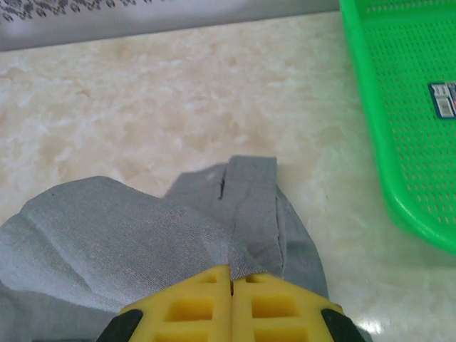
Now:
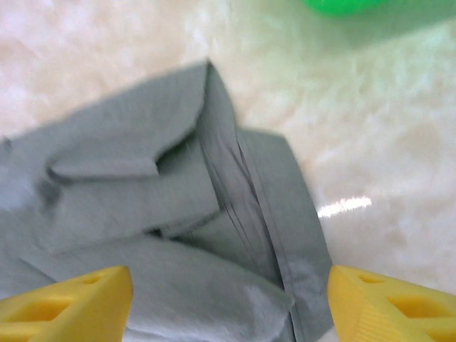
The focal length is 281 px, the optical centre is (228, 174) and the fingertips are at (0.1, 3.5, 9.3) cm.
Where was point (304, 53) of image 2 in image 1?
[384, 257]
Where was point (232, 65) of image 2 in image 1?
[323, 245]
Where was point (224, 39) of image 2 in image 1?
[317, 224]
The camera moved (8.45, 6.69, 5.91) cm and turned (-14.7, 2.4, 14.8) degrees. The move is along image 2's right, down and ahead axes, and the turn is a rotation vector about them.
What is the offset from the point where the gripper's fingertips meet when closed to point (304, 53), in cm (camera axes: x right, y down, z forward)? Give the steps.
Same point in image 1: (384, 257)
Lens distortion: small
With the camera's turn undone = (384, 257) rotated by (14.7, -2.4, -14.8) degrees = (372, 144)
Disparity in y = 144 - 53 = 91 px
Pixels from centre = 144 - 174 = -30 px
Depth = (focal length * move down - pixels from centre * move ahead) / disparity = (281 * 6.69 - (-30) * 5.91) / 91 = (1879.89 - (-177.3)) / 91 = 2057.19 / 91 = 22.6 cm
Right of the camera = (x - centre x) * depth / focal length = (304 - 228) * 22.6 / 281 = 6.1 cm
Down from the camera = (y - centre y) * depth / focal length = (53 - 174) * 22.6 / 281 = -9.7 cm
Offset = (right, down, depth) - fingertips = (6.1, -9.7, 22.6) - (0.1, 3.5, 9.3) = (6.0, -13.2, 13.3) cm
If I closed now, would that point be between the fingertips? no
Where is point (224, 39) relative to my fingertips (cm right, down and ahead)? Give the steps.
Same point in image 1: (317, 224)
Lens distortion: small
With the camera's turn undone = (317, 224) rotated by (14.7, -2.4, -14.8) degrees = (305, 129)
Disparity in y = 129 - 39 = 90 px
Pixels from centre = 129 - 174 = -45 px
Depth = (focal length * move down - pixels from centre * move ahead) / disparity = (281 * 6.69 - (-45) * 5.91) / 90 = (1879.89 - (-265.95)) / 90 = 2145.84 / 90 = 23.8 cm
Right of the camera = (x - centre x) * depth / focal length = (224 - 228) * 23.8 / 281 = -0.3 cm
Down from the camera = (y - centre y) * depth / focal length = (39 - 174) * 23.8 / 281 = -11.4 cm
Offset = (right, down, depth) - fingertips = (-0.3, -11.4, 23.8) - (0.1, 3.5, 9.3) = (-0.4, -14.9, 14.5) cm
If I closed now, would that point be between the fingertips? no
